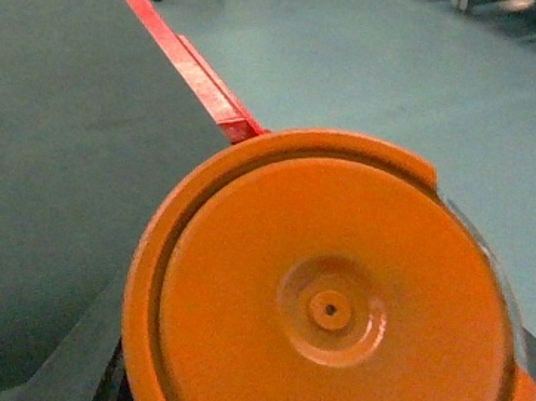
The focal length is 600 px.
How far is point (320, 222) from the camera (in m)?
0.07
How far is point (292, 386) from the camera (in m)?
0.06
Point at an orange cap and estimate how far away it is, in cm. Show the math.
Pixel: (319, 321)
Edge pixels: (126, 300), (504, 300)
Apparent span = 504 − 126 = 378 px
True span ≈ 4.2 cm
Distance from the camera = focal length × true span / apparent span = 600 × 4.2 / 378 = 6.7 cm
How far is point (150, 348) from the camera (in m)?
0.07
